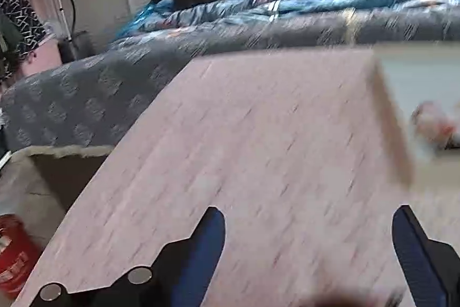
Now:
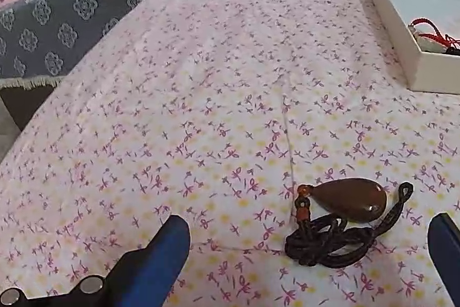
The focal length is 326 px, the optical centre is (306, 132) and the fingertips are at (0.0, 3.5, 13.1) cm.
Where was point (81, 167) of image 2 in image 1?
[111, 275]
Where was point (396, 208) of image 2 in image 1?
out of view
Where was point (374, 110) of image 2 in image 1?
[372, 217]
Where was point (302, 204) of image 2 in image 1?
out of view
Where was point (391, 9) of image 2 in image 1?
[394, 103]
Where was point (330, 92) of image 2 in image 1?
[333, 202]
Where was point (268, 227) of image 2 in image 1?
out of view
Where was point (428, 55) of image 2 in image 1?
[426, 163]
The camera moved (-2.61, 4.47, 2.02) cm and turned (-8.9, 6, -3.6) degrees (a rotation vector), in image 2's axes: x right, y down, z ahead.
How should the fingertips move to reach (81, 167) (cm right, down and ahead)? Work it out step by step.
Match in image 1: (111, 275)
Lens distortion: too large to triangulate
Depth ≈ 17.6 cm
Right of the camera ≈ -14.9 cm
Down from the camera ≈ 2.3 cm
From the fingertips = (right, down, depth) - fingertips = (-14.9, 2.3, 17.6) - (0.0, 3.5, 13.1) = (-14.9, -1.2, 4.5) cm
Would closing now pinch that exact spot? no
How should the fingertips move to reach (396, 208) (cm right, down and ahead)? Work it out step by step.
Match in image 1: out of view, so can't triangulate
Depth ≈ 16.2 cm
Right of the camera ≈ 4.6 cm
Down from the camera ≈ 3.9 cm
From the fingertips = (right, down, depth) - fingertips = (4.6, 3.9, 16.2) - (0.0, 3.5, 13.1) = (4.6, 0.4, 3.1) cm
Would closing now pinch that exact spot? no
